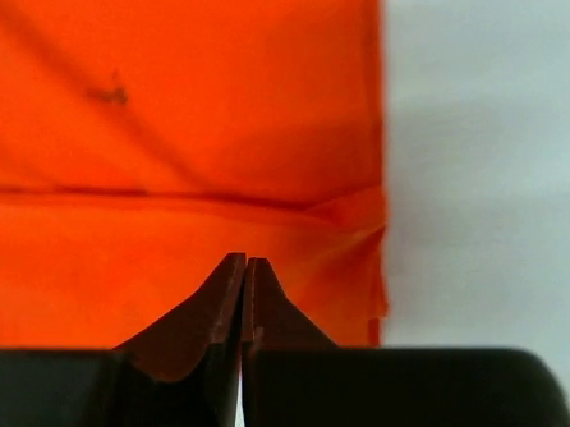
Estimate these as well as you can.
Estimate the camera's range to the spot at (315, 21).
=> 17.0 cm
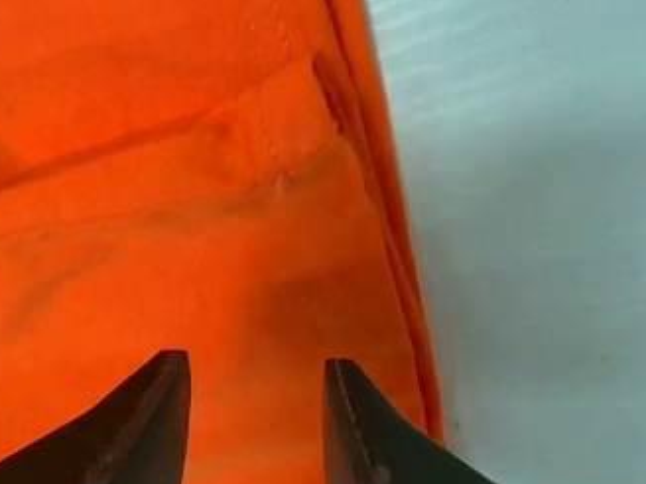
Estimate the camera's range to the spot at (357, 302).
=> 18.4 cm
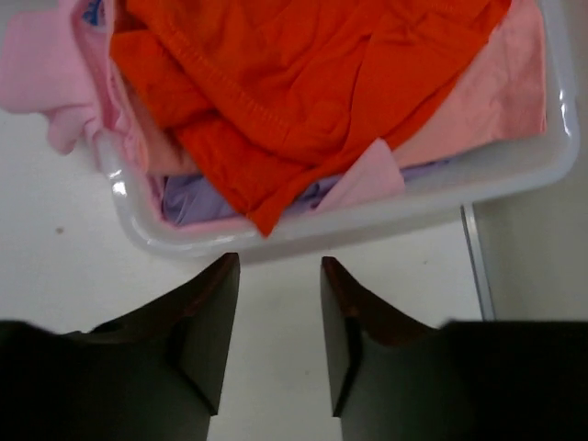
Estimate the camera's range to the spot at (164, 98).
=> 20.4 cm
